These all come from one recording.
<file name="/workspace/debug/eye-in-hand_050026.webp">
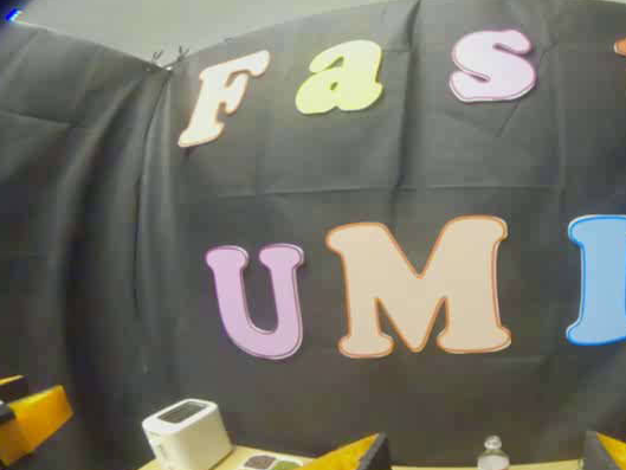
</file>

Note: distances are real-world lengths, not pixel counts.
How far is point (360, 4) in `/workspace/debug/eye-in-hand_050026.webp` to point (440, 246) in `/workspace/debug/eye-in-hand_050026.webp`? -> 835 mm
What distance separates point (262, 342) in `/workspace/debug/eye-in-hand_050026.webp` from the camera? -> 913 mm
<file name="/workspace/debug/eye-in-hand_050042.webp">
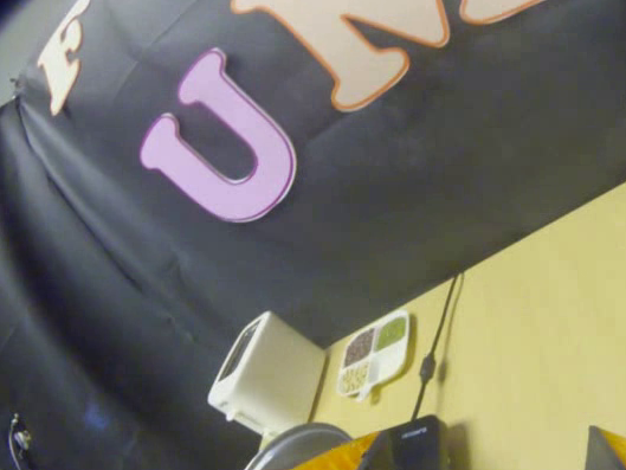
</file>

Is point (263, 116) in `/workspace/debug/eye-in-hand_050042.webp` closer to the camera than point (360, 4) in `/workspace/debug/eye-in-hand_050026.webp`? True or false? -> True
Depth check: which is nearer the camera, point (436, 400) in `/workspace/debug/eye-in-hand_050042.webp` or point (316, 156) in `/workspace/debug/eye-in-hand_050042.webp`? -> Point (436, 400) in `/workspace/debug/eye-in-hand_050042.webp`
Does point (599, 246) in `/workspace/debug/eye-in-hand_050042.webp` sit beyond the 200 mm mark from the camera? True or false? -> True
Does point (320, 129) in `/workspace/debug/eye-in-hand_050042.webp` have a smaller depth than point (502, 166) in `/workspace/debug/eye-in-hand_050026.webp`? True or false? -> True
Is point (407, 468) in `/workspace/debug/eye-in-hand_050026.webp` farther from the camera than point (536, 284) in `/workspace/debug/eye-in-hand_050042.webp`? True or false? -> True
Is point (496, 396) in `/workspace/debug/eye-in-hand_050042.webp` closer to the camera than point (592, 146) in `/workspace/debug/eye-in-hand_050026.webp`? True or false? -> True
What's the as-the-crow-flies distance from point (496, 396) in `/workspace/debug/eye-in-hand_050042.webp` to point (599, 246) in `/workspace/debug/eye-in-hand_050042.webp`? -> 267 mm
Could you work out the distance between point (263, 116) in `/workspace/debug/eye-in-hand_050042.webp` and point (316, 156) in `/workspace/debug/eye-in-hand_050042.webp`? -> 114 mm
